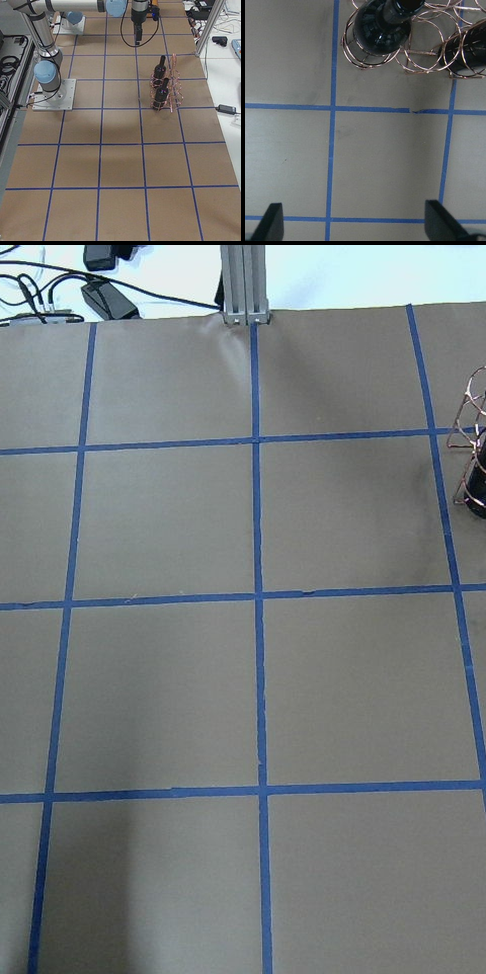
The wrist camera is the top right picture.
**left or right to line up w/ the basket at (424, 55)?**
right

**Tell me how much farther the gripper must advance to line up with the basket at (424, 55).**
roughly 304 millimetres

